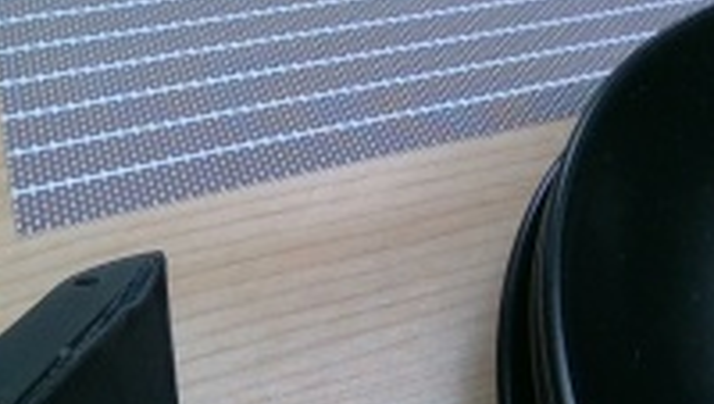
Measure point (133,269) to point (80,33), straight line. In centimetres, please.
14.7 cm
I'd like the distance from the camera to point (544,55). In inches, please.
9.0 in
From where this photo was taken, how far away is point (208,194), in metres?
0.187 m
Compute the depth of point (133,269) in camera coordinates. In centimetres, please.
9.4 cm
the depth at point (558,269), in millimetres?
119 mm
